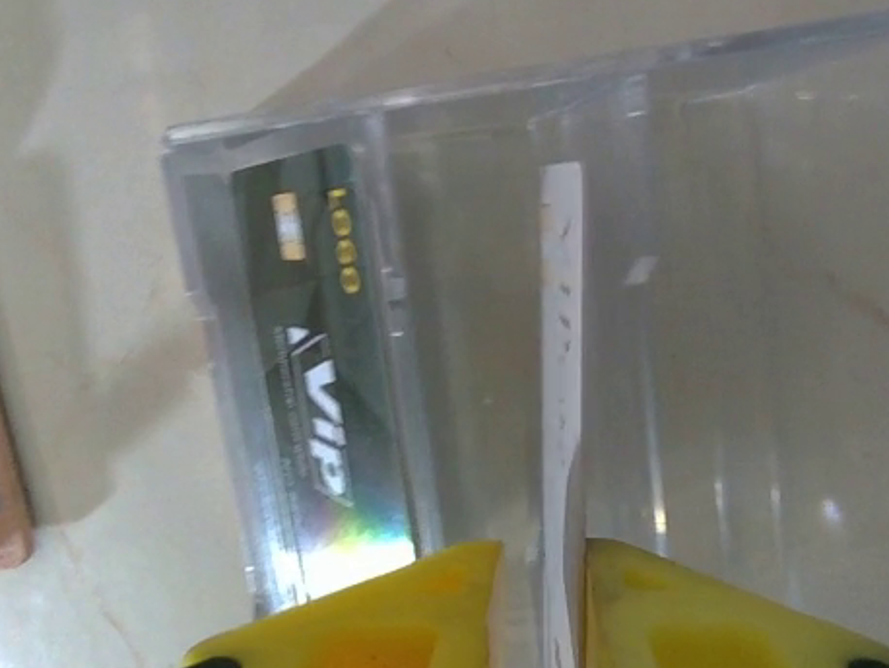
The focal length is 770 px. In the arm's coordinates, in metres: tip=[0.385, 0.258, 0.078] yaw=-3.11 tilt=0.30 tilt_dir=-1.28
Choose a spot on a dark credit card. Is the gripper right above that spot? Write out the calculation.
Dark credit card: pixel (313, 383)
Going straight down, the gripper lands at: (564, 420)
Error right in the picture ≈ -0.041 m
Error up in the picture ≈ 0.013 m
Picture right, in the arm's axes = (cos(yaw), sin(yaw)) = (cos(-3.11), sin(-3.11)) = (-1.000, -0.032)
Picture up, in the arm's axes = (-sin(yaw), cos(yaw)) = (0.032, -1.000)
Move = error right × picture right + error up × picture up = -0.041 × (-1.000, -0.032) + 0.013 × (0.032, -1.000) = (0.041, -0.012) m
Target = tip + move = (0.385, 0.258) + (0.041, -0.012) = (0.426, 0.246) m
Distance to move = √(0.041² + (-0.012)²) = 0.043 m
Lined up (within 0.02 m)? 0.043 ≥ 0.02, so no
